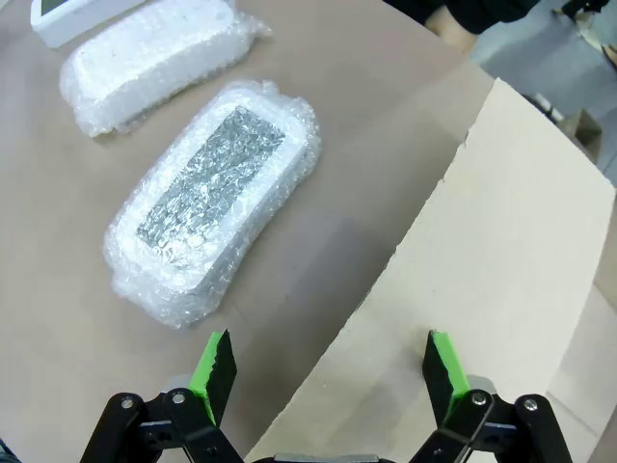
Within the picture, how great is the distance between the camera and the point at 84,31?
27.5 centimetres

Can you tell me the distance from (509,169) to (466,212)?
0.041 meters

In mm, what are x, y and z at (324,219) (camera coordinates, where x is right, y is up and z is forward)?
(12, 15, 264)

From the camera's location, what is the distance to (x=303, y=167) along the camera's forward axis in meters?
0.228

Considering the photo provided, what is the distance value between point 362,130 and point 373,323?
0.605ft

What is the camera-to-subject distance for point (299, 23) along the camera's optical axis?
0.296m

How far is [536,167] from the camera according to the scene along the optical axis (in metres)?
0.167

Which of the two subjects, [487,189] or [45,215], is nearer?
[487,189]

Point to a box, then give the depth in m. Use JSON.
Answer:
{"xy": [501, 251], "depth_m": 0.156}

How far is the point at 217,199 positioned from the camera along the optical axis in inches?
8.13

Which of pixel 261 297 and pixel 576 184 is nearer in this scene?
pixel 576 184

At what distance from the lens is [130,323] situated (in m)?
0.235

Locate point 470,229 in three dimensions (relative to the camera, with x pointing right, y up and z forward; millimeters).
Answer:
(79, 5, 158)

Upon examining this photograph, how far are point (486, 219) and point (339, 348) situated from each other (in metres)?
0.095

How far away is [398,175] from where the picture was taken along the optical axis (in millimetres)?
277

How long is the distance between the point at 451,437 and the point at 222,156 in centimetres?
19.4

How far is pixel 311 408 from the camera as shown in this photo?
0.458 ft

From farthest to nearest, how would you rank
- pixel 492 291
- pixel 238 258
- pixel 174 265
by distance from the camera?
pixel 238 258, pixel 174 265, pixel 492 291

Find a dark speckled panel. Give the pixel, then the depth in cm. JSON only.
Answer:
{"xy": [217, 206], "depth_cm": 20.6}
